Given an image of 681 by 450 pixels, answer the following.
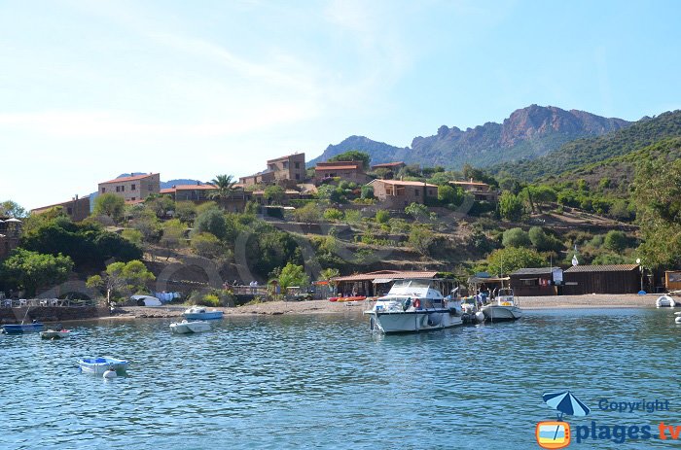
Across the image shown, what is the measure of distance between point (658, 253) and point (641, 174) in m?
9.47

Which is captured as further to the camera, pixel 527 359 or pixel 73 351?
pixel 73 351

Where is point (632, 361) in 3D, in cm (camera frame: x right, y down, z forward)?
(1357, 632, 3097)

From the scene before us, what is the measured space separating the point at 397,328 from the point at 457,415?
2551 cm

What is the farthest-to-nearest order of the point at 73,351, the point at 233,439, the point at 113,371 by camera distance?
the point at 73,351, the point at 113,371, the point at 233,439

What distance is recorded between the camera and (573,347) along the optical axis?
36969mm

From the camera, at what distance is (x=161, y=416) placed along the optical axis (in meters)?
23.4

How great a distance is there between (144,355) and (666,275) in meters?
57.7

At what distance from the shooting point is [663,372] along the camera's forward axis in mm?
27438

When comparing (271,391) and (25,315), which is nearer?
(271,391)

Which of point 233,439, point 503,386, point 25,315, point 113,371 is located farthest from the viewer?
point 25,315

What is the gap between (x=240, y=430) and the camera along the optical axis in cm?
2108

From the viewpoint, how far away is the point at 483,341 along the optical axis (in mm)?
42531

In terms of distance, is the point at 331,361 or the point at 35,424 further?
the point at 331,361

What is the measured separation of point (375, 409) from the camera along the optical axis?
23328 millimetres

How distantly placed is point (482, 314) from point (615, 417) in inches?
1485

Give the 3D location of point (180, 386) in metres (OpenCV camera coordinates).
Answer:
(-7.04, 7.10, 29.34)

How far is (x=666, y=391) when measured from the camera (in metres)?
23.9

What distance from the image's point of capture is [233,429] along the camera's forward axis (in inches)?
835

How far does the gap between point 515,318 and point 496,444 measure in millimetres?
41339

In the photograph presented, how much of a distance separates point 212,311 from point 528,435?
51.5 metres

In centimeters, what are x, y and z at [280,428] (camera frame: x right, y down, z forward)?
(-189, 643, 2111)

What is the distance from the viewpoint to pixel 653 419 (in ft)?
66.3
